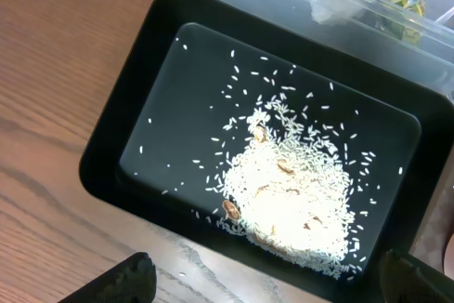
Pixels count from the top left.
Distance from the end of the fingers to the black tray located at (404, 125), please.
23.6 cm
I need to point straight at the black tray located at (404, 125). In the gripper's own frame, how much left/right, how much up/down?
right: 13.0 cm / down: 2.2 cm
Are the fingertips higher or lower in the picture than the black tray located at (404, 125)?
lower
